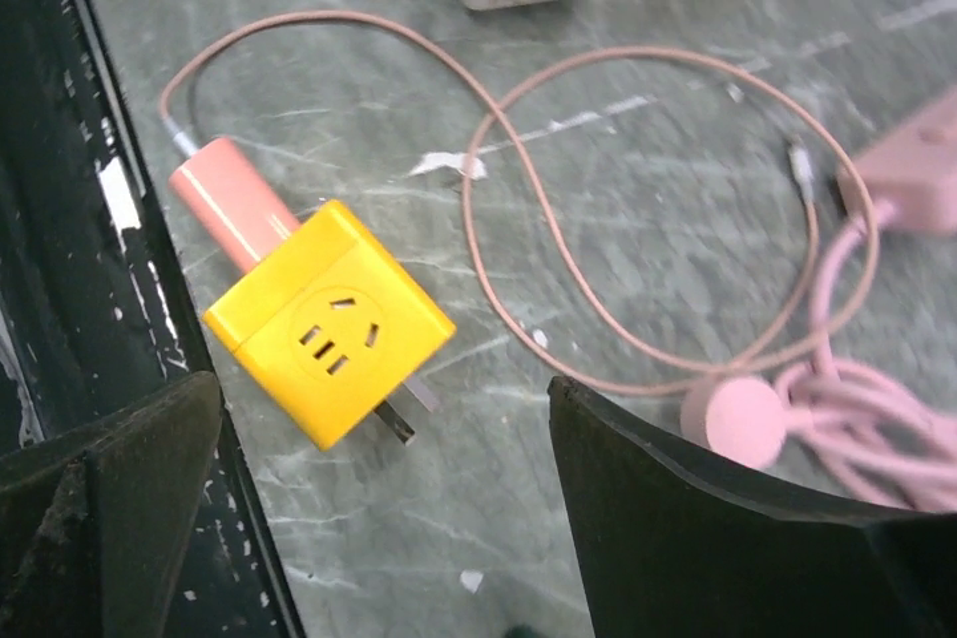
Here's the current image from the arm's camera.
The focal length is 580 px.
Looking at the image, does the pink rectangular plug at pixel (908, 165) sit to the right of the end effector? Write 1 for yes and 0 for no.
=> 1
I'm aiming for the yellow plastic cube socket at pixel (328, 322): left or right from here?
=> left
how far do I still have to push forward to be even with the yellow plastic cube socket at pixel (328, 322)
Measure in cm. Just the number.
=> 3.4
